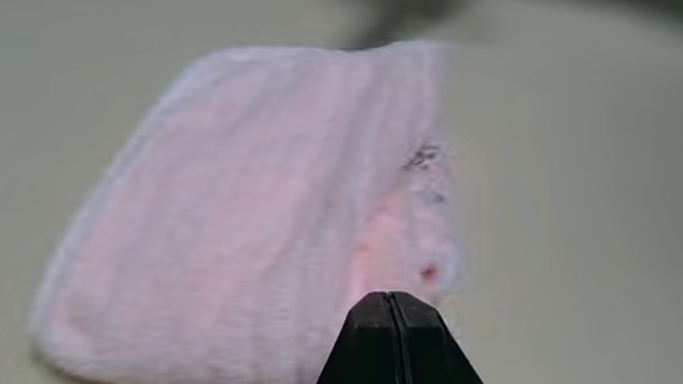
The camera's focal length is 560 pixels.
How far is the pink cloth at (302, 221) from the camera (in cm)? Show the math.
Actual size ≈ 14.3 cm
Edge pixels: (70, 229), (450, 217)
Size in the image = sqrt((450 - 70)^2 + (229 - 217)^2) = 380 px
Depth = focal length * actual size / size in the image = 560 * 14.3 / 380 = 21.1 cm
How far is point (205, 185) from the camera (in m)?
0.211
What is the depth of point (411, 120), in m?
0.232
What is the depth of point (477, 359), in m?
0.193
